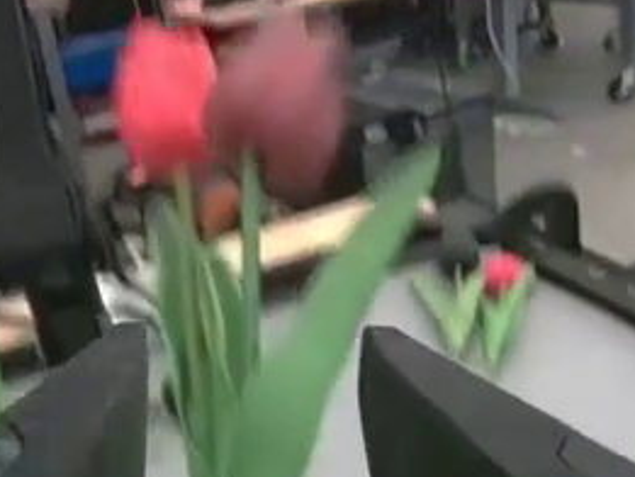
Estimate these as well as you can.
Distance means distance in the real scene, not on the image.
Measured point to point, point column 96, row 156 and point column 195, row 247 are 3624 millimeters apart.
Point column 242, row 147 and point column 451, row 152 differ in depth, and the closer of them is point column 242, row 147.
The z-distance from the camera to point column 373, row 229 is 179 millimeters.
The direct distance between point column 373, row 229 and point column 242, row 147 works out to 38 millimeters.
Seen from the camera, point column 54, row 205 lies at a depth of 525 millimeters.
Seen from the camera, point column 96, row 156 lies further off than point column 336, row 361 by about 3495 millimeters.
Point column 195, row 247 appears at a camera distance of 219 millimeters.
